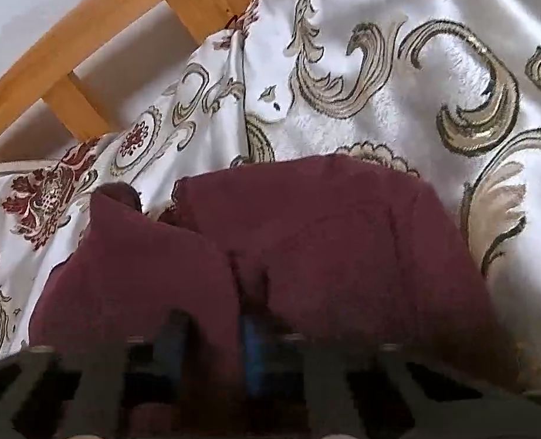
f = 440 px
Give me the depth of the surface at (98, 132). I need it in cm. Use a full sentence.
Relative to the camera, the surface at (98, 132) sits at a depth of 47.8 cm.
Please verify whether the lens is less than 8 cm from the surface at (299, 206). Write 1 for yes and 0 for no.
0
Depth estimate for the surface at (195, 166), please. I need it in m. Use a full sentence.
From the lens, the surface at (195, 166) is about 0.272 m away.
